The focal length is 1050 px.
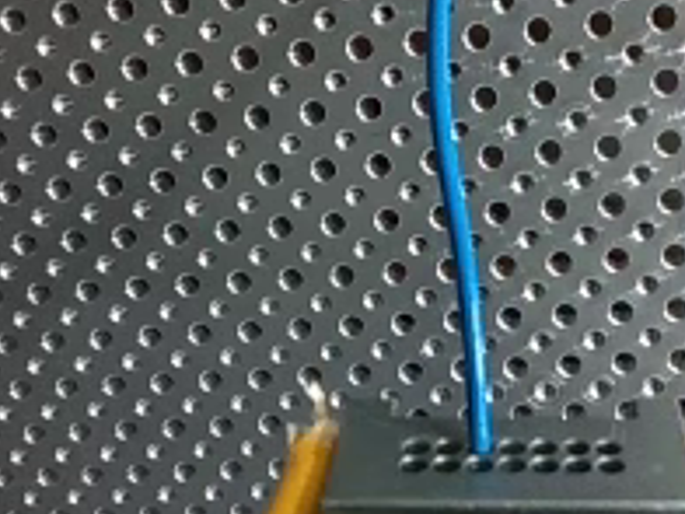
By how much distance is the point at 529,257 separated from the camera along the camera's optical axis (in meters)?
0.366

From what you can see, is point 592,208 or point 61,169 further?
point 61,169

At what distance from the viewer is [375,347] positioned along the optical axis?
1.299 feet

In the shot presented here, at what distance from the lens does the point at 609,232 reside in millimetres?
355

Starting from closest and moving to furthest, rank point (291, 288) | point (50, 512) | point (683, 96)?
point (683, 96)
point (291, 288)
point (50, 512)

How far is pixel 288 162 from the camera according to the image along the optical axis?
14.90 inches

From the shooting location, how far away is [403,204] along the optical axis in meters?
0.372

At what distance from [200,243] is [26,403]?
0.108 meters

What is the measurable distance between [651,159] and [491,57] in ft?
0.207

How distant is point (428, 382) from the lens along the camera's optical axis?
1.291 feet

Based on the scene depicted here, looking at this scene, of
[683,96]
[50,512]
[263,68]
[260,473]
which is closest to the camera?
[683,96]

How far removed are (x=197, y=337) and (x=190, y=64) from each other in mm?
103

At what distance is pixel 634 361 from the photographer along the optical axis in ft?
1.222

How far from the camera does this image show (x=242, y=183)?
0.386m

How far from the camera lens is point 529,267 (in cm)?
36.7

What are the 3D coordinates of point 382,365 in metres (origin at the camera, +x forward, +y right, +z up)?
(0.396, 0.015, -0.041)

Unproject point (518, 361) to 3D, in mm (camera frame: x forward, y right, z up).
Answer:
(387, 65, -39)

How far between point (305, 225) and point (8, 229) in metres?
0.115

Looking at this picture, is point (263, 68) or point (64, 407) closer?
point (263, 68)

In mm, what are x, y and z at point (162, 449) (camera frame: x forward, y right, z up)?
(439, -72, -78)

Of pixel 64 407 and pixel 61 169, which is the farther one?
pixel 64 407

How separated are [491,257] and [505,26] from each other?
3.13 inches

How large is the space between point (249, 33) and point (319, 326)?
0.353ft
